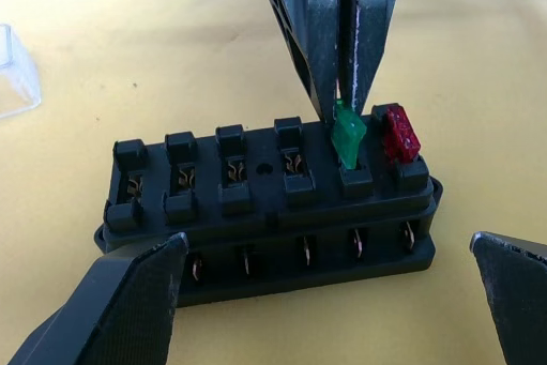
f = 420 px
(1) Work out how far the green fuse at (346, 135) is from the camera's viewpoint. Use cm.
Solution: 10.8
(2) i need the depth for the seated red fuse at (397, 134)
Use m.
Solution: 0.113
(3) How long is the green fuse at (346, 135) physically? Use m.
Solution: 0.016
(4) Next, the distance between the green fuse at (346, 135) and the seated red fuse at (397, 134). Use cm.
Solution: 1.5
